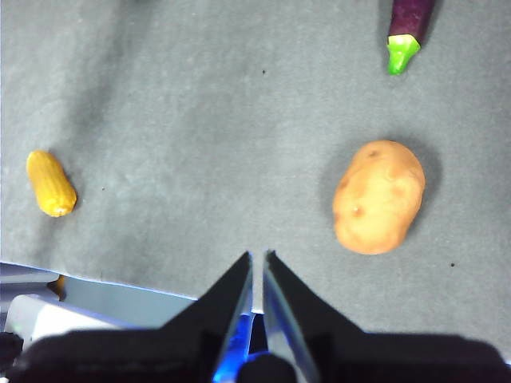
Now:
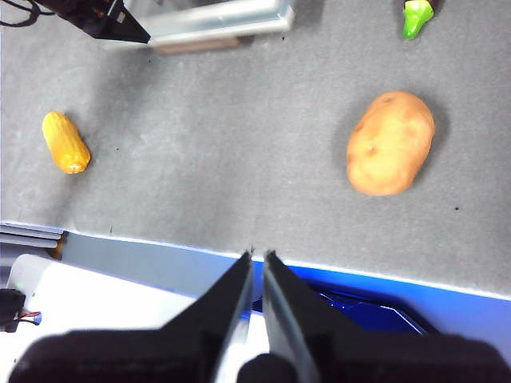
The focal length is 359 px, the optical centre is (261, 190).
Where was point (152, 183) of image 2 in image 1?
[140, 227]
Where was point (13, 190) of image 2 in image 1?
[5, 229]
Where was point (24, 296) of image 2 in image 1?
[22, 340]
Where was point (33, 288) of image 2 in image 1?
[30, 332]
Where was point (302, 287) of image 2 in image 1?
on the gripper
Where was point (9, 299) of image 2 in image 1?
[7, 344]
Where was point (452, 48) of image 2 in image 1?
[442, 85]
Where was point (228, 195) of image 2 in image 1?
[216, 241]
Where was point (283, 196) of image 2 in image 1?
[272, 244]
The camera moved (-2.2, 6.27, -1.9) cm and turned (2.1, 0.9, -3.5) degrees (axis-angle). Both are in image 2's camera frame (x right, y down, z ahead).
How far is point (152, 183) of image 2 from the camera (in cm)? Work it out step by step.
Match in image 1: (140, 227)
Lens distortion: small
With the camera's turn undone = (140, 227) rotated by (-2.1, -0.9, 3.5) degrees = (131, 233)
Disparity in y = 233 - 183 = 50 px
Pixels from centre = 233 - 190 = 43 px
Depth = (focal length · move down - pixels from centre · move ahead) / disparity = (359 · 6.27 - 43 · (-1.9)) / 50 = (2250.93 - (-81.7)) / 50 = 2332.63 / 50 = 46.7 cm
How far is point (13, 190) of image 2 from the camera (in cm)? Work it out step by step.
Match in image 1: (5, 229)
Lens distortion: small
With the camera's turn undone = (5, 229) rotated by (-2.1, -0.9, 3.5) degrees = (-7, 227)
Disparity in y = 227 - 190 = 37 px
Pixels from centre = 227 - 190 = 37 px
Depth = (focal length · move down - pixels from centre · move ahead) / disparity = (359 · 6.27 - 37 · (-1.9)) / 37 = (2250.93 - (-70.3)) / 37 = 2321.23 / 37 = 62.7 cm
